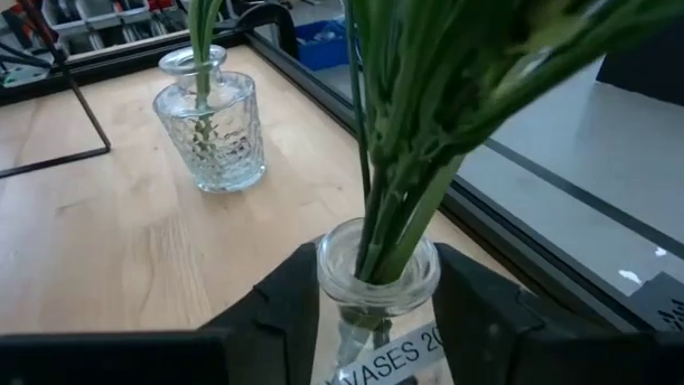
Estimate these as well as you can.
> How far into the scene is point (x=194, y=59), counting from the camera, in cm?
Depth: 24.5 centimetres.
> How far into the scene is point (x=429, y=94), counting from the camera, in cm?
Depth: 6.4 centimetres.
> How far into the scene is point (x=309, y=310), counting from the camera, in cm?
Depth: 8.0 centimetres.
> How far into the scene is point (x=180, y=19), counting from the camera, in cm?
Depth: 211.1 centimetres.
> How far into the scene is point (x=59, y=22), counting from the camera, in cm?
Depth: 186.4 centimetres.
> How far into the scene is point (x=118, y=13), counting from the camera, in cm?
Depth: 190.3 centimetres.
